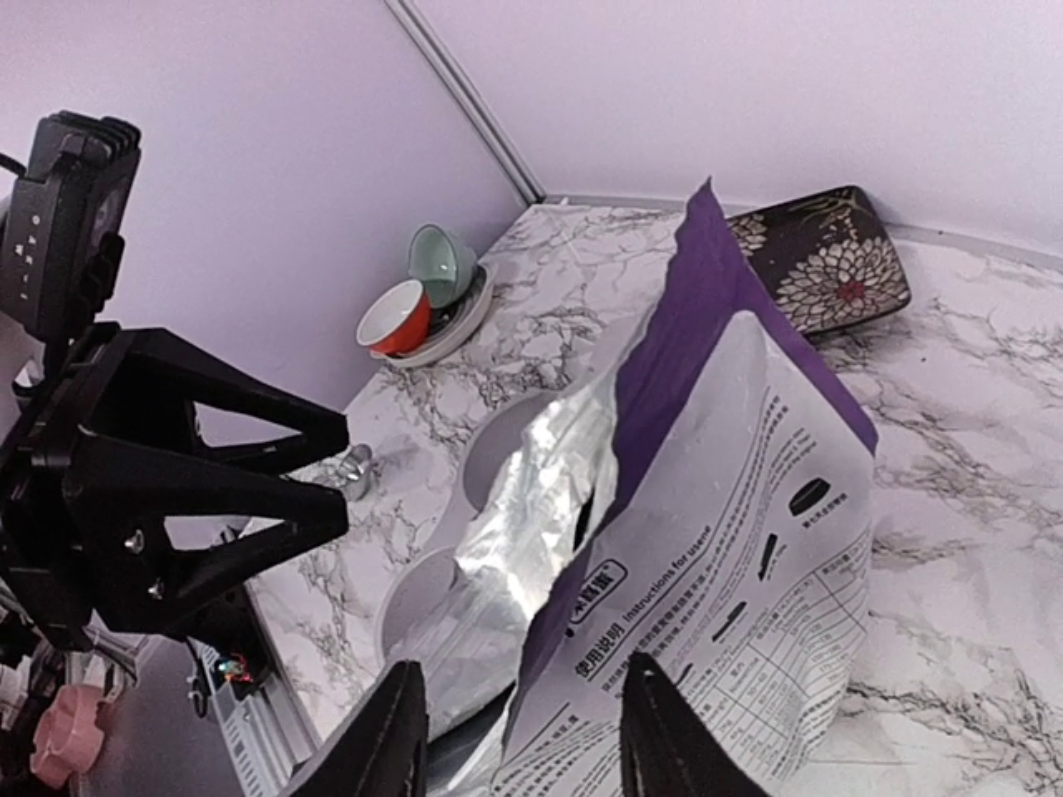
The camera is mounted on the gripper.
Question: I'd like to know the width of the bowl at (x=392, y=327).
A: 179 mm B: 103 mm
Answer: B

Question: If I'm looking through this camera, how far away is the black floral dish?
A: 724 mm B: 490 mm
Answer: B

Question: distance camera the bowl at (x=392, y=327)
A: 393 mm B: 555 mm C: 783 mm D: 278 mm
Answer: C

